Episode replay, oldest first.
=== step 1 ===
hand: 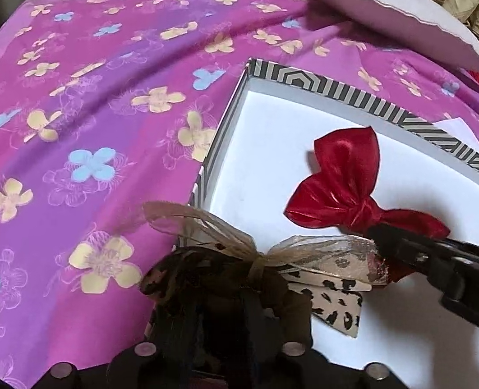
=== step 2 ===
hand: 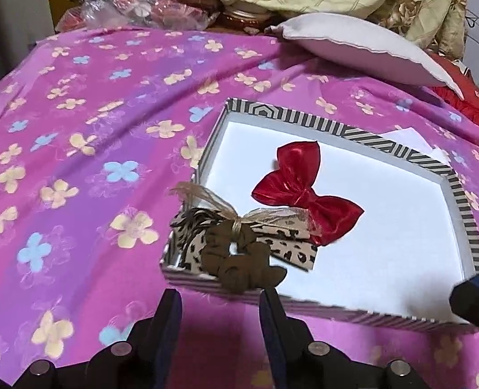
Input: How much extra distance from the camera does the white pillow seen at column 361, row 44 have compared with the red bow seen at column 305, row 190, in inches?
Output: 6.4 inches
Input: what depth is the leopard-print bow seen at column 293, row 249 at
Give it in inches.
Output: 8.8 inches
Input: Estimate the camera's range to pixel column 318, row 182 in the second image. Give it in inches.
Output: 11.8 inches
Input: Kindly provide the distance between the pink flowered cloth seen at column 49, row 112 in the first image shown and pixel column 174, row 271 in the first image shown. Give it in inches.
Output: 7.5 inches
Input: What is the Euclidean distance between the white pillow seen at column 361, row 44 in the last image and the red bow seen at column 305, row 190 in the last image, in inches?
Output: 14.2 inches
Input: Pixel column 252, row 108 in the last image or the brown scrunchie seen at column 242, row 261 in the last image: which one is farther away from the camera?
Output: pixel column 252, row 108 in the last image
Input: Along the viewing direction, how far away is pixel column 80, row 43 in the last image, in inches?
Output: 20.3 inches
